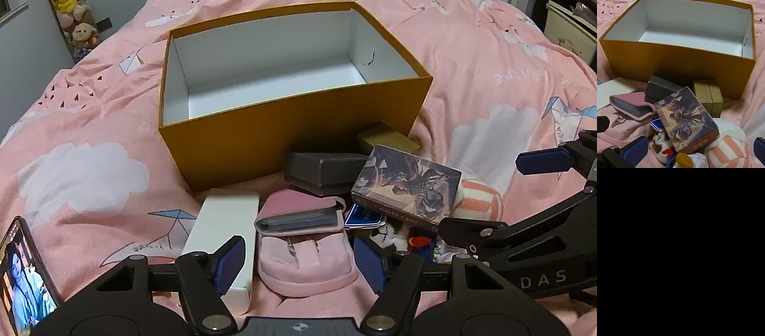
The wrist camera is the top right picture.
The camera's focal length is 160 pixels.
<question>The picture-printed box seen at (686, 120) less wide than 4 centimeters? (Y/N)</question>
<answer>N</answer>
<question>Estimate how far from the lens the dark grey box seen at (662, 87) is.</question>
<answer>approximately 26.0 centimeters</answer>
